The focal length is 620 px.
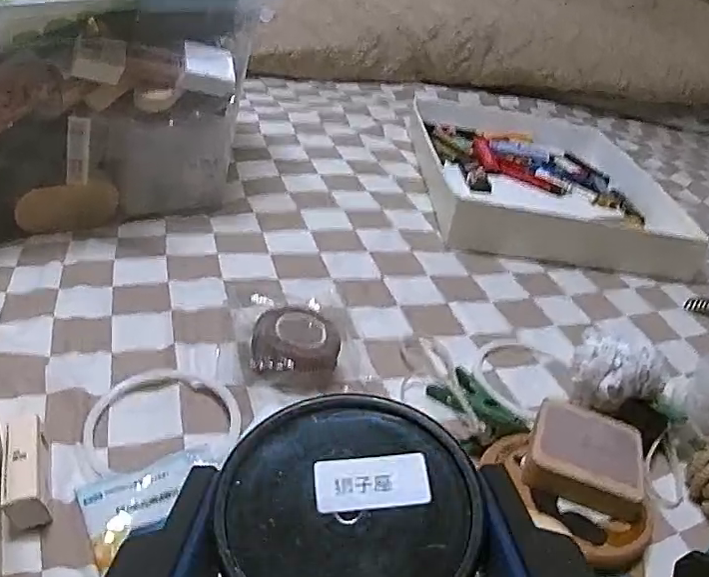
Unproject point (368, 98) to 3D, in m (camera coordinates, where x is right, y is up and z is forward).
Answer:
(0.022, 0.285, 0.893)

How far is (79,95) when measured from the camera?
0.419 meters

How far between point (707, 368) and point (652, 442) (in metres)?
0.059

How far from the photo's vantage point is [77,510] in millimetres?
244

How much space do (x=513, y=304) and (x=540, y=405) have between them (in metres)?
0.149

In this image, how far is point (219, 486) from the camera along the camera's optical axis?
0.333ft

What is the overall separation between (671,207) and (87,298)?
22.69 inches

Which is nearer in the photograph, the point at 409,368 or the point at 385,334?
the point at 409,368

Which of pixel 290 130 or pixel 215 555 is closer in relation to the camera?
pixel 215 555

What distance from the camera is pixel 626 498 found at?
26.0cm

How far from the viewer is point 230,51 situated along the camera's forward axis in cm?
47.9

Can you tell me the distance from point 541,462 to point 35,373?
0.279 meters

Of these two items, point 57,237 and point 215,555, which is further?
point 57,237

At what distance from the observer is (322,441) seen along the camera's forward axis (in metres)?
0.108

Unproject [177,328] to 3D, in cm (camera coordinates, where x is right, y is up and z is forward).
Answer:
(-11.1, -2.4, 37.2)

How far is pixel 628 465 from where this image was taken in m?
0.285

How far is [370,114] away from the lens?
0.809 m

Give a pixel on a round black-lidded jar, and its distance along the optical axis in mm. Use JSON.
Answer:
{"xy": [350, 525], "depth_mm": 97}

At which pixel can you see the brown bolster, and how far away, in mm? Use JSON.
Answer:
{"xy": [499, 40], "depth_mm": 956}
